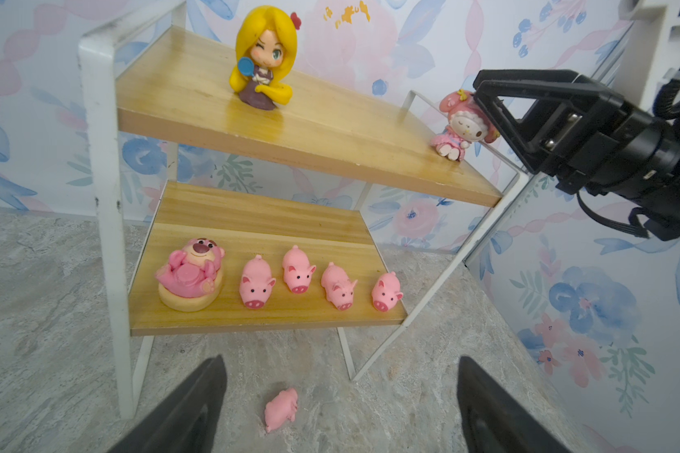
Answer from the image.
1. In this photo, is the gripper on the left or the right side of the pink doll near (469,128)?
left
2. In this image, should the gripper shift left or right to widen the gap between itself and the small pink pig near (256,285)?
right
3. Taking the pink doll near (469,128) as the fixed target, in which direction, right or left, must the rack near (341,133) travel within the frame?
right
